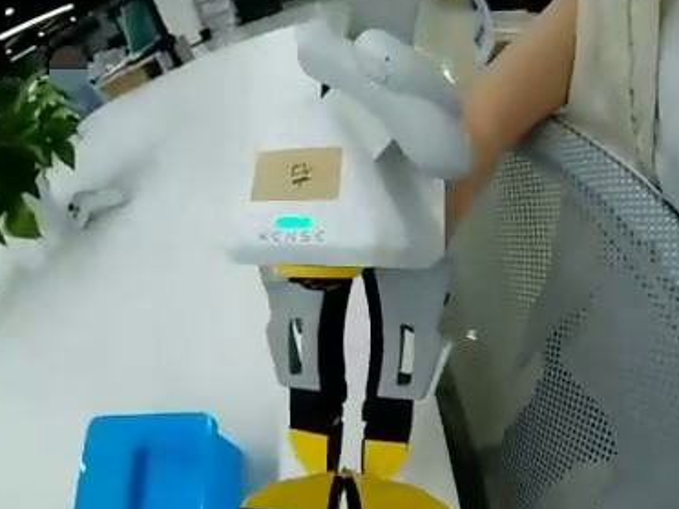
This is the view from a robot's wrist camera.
Distance of pixel [283, 447] from the lens? Answer: 24.8 centimetres.
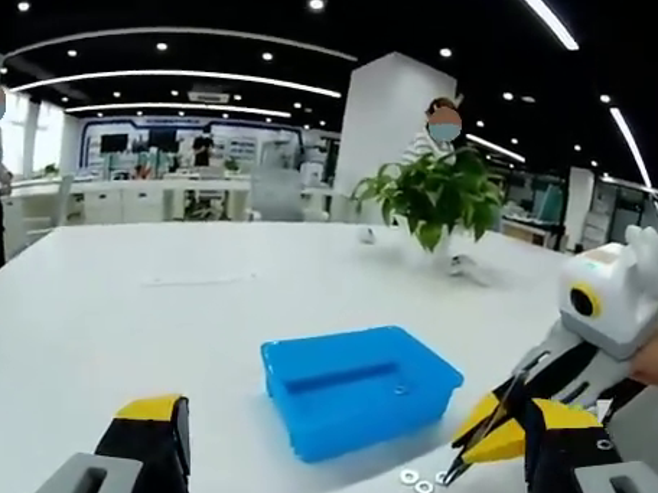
Distance of the tweezers at pixel [481, 434] from the lens? Answer: 16.3 centimetres.
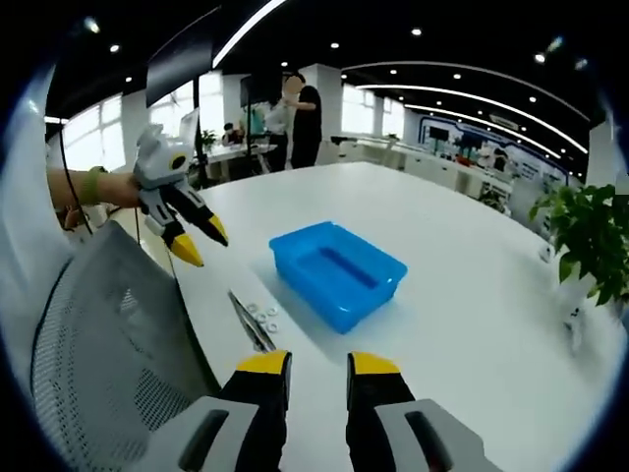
Distance of the person at pixel [305, 118] from the lens? Answer: 172.6 centimetres.
